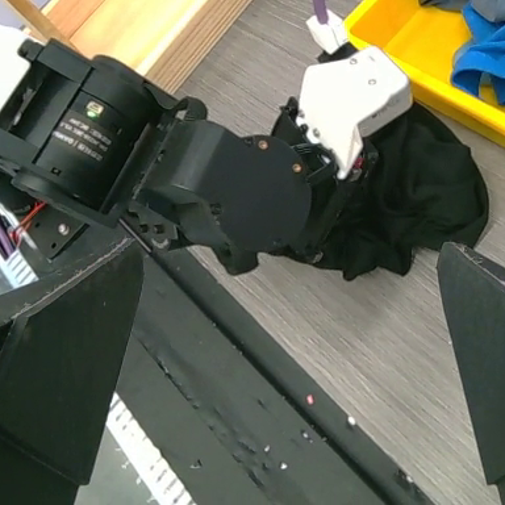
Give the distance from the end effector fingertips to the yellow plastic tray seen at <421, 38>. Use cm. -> 42.9 centimetres
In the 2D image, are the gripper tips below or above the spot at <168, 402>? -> above
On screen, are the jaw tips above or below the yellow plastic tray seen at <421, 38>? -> below
